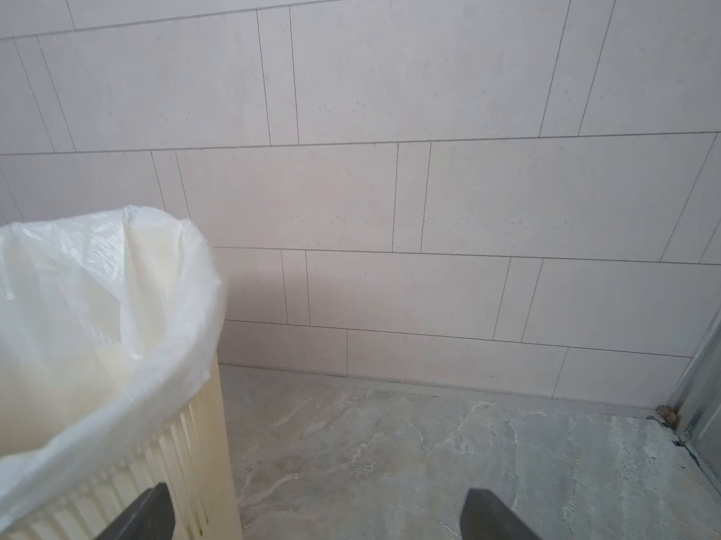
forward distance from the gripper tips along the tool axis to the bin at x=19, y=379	7.2 in.
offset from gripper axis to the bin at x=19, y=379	Left 10.1 in, down 4.2 in.
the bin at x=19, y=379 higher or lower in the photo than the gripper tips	Higher.
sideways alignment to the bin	Left 10.1 in.
